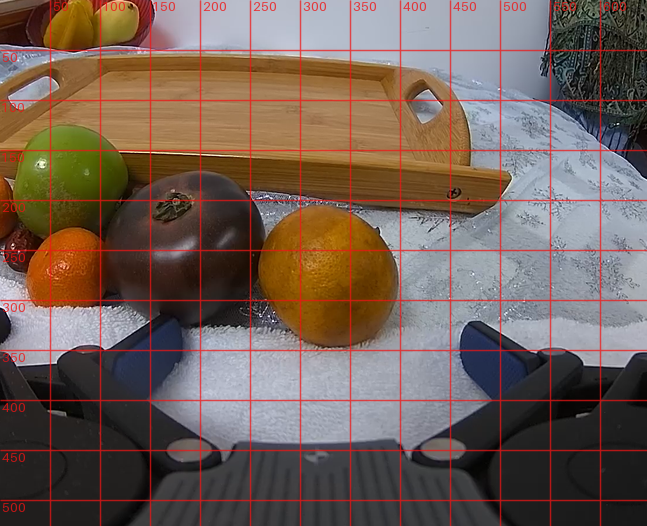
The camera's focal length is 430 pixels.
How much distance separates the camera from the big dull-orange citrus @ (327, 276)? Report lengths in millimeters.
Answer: Its depth is about 135 millimetres.
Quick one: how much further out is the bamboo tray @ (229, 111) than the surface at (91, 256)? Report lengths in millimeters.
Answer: The bamboo tray @ (229, 111) is 151 millimetres farther back.
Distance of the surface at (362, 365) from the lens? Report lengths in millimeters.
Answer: 143 millimetres, roughly.
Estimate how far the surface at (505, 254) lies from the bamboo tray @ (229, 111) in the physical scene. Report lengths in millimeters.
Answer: I get 221 millimetres.
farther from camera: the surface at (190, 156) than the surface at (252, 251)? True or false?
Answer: true
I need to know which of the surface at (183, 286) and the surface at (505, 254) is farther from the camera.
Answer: I'd go with the surface at (505, 254).
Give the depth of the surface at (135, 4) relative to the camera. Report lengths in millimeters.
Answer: Looks like 587 millimetres.
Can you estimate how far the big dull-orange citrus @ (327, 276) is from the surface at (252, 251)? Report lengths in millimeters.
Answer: It comes to 36 millimetres.
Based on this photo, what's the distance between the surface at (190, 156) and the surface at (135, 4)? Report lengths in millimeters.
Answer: Best guess: 588 millimetres.
